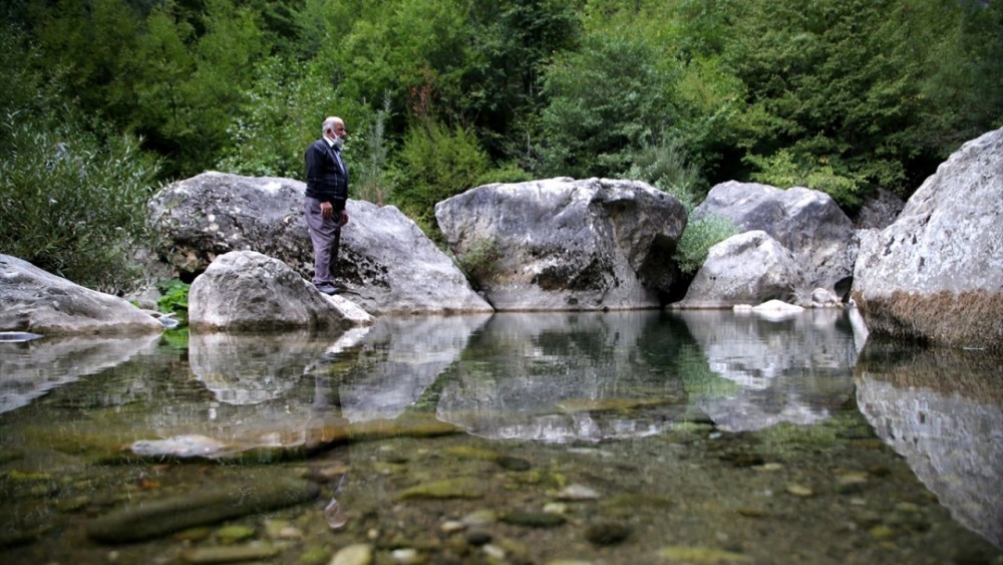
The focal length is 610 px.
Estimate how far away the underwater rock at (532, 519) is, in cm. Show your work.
Endpoints: (499, 517), (566, 520)
True size ≈ 13.2 cm
Size in the image = sqrt((566 - 499)^2 + (520 - 517)^2) = 67 px
Distance = focal length * true size / size in the image = 610 * 13.2 / 67 = 120.2 cm
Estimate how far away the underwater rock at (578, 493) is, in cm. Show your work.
Endpoints: (556, 495), (600, 495)
True size ≈ 9.5 cm
Size in the image = 600 - 556 = 44 px
Distance = focal length * true size / size in the image = 610 * 9.5 / 44 = 131.7 cm
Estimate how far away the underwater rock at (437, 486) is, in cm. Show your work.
Endpoints: (400, 493), (484, 491)
True size ≈ 18.7 cm
Size in the image = sqrt((484 - 400)^2 + (493 - 491)^2) = 84 px
Distance = focal length * true size / size in the image = 610 * 18.7 / 84 = 135.8 cm
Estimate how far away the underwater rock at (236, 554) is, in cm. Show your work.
Endpoints: (183, 558), (277, 548)
True size ≈ 16.5 cm
Size in the image = sqrt((277 - 183)^2 + (558 - 548)^2) = 95 px
Distance = focal length * true size / size in the image = 610 * 16.5 / 95 = 105.9 cm
